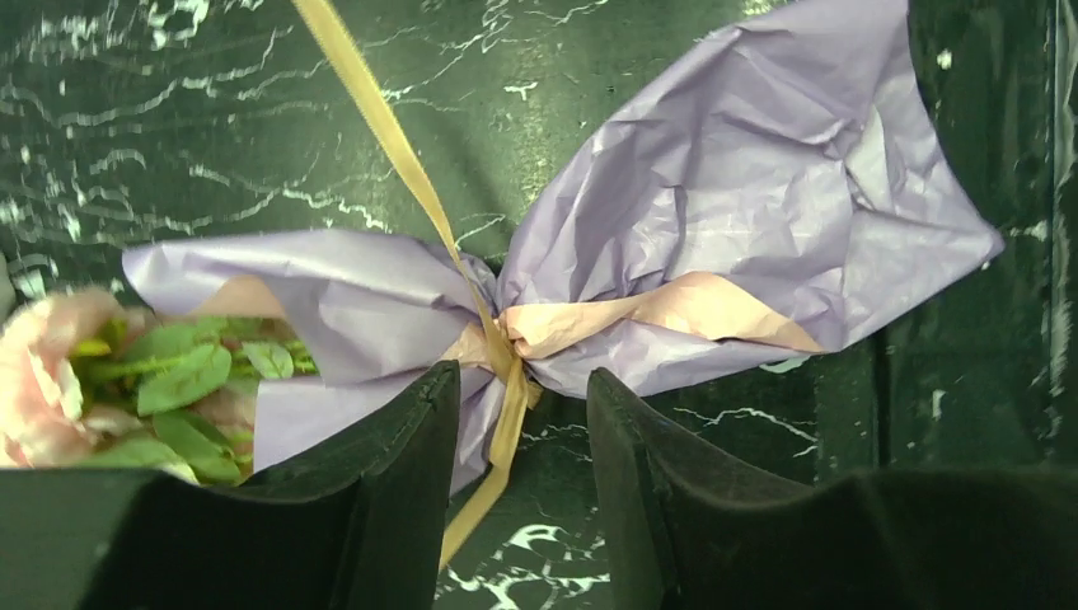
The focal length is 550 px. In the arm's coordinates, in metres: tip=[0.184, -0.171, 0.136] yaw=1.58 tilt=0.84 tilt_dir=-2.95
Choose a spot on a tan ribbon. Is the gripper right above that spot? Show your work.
Tan ribbon: pixel (698, 305)
Where the gripper would land: (556, 346)
Offset right in the picture: about 0.054 m
Offset up in the picture: about 0.016 m
Picture right, in the arm's axes = (cos(yaw), sin(yaw)) = (cos(1.58), sin(1.58)) = (-0.009, 1.000)
Picture up, in the arm's axes = (-sin(yaw), cos(yaw)) = (-1.000, -0.009)
Move = offset right * picture right + offset up * picture up = 0.054 * (-0.009, 1.000) + 0.016 * (-1.000, -0.009) = (-0.016, 0.054) m
New position = tip + move = (0.184, -0.171) + (-0.016, 0.054) = (0.168, -0.117) m
Length of the move = sqrt((-0.016)^2 + 0.054^2) = 0.056 m
Lined up (within 0.02 m)? 0.056 >= 0.02, so no
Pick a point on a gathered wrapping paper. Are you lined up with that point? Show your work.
Gathered wrapping paper: pixel (754, 219)
Where the gripper would land: (556, 346)
Offset right in the picture: about 0.078 m
Offset up in the picture: about 0.052 m
Picture right, in the arm's axes = (cos(yaw), sin(yaw)) = (cos(1.58), sin(1.58)) = (-0.009, 1.000)
Picture up, in the arm's axes = (-sin(yaw), cos(yaw)) = (-1.000, -0.009)
Move = offset right * picture right + offset up * picture up = 0.078 * (-0.009, 1.000) + 0.052 * (-1.000, -0.009) = (-0.053, 0.078) m
New position = tip + move = (0.184, -0.171) + (-0.053, 0.078) = (0.131, -0.093) m
Length of the move = sqrt((-0.053)^2 + 0.078^2) = 0.094 m
Lined up (within 0.02 m)? 0.094 >= 0.02, so no
